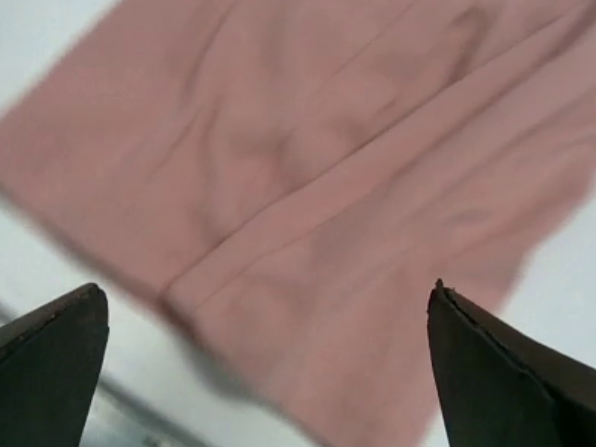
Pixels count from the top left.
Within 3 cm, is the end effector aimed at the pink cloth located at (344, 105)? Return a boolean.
false
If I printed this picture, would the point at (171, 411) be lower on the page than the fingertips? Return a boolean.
true
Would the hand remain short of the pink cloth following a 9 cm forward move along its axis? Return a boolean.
true
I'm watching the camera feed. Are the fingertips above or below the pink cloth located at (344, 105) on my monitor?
below
